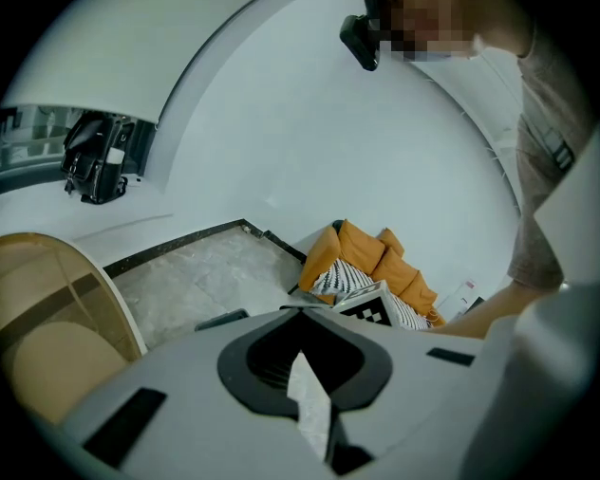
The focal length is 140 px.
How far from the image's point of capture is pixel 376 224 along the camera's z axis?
1387 mm

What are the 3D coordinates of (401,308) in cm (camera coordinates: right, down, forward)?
(91.1, 62.2, 106.8)

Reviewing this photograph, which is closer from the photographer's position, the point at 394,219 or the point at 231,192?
the point at 231,192

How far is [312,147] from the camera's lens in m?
1.239

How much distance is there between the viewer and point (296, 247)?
158.7 centimetres

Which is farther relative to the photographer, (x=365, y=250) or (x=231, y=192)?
(x=365, y=250)

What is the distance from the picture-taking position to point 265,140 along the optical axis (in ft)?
3.032

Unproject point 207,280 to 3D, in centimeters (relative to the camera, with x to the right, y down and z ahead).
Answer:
(-55.1, 24.1, 75.5)

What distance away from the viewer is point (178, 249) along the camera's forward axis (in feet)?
2.537

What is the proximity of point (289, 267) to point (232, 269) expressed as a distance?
0.589 metres

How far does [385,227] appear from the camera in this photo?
138.0 cm

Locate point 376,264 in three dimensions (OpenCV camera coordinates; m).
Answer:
(0.746, 0.237, 1.300)

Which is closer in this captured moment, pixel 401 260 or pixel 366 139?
pixel 366 139

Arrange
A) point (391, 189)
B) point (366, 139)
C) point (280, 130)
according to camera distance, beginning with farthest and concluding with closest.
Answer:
point (391, 189), point (366, 139), point (280, 130)

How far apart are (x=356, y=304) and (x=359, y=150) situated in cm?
148.9

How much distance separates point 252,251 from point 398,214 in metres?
1.506

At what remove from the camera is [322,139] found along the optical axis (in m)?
1.204

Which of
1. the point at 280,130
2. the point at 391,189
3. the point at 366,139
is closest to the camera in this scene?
the point at 280,130

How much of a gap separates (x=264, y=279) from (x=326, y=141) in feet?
4.447

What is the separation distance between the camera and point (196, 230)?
875 mm

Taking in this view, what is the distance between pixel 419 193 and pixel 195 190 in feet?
6.299

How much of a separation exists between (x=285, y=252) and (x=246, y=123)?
1.248 metres

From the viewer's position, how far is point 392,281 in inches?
50.31
